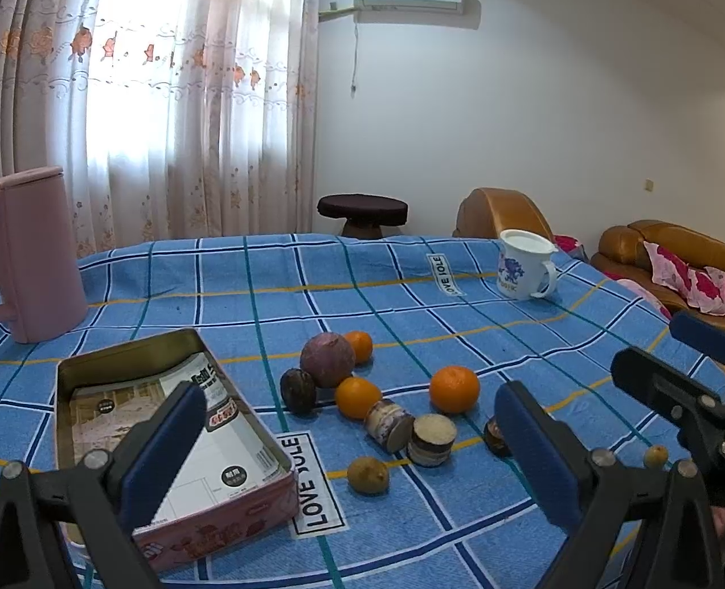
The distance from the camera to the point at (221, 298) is 0.46m.
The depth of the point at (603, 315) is 0.45m.
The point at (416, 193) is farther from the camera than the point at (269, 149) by 0.52m.
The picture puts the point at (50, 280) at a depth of 0.31m.
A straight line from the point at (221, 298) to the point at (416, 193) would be 2.35m long.
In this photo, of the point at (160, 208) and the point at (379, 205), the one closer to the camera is the point at (160, 208).
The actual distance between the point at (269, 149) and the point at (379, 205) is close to 0.82m.
